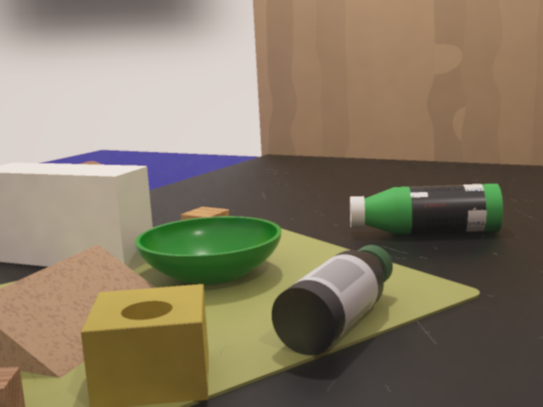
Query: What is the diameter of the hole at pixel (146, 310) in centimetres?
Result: 2.8
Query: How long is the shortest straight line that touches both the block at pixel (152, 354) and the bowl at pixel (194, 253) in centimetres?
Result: 9.3
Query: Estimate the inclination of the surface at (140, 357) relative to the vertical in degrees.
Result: 0
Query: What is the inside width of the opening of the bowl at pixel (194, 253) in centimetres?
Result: 11.3
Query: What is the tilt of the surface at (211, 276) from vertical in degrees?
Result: 51
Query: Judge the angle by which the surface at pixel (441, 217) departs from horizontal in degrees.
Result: 84
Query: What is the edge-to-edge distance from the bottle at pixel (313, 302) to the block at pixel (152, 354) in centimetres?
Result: 4.0
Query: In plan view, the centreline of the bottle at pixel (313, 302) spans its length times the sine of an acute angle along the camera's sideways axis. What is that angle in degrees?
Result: 30
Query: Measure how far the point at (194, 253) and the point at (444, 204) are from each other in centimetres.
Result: 23.4
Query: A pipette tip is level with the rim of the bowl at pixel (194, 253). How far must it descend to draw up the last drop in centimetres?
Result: 3.2
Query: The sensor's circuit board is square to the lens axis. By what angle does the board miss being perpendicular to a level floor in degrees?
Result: 13
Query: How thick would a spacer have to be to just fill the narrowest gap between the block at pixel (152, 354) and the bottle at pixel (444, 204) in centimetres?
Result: 26.9
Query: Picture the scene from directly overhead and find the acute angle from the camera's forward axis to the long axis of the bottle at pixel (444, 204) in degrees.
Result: 85
